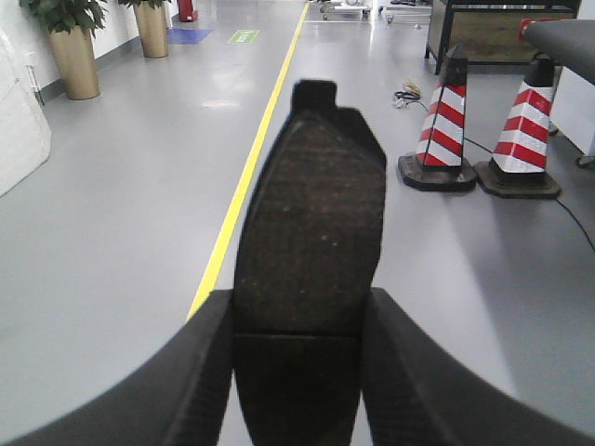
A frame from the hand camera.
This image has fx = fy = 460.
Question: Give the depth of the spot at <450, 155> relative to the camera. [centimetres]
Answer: 227.8

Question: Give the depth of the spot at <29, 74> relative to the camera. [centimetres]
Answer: 318.8

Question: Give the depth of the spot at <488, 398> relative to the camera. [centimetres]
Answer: 7.6

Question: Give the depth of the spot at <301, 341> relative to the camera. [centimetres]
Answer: 12.3

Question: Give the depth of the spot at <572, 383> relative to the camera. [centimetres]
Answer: 132.7

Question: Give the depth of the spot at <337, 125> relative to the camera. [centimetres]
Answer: 12.3

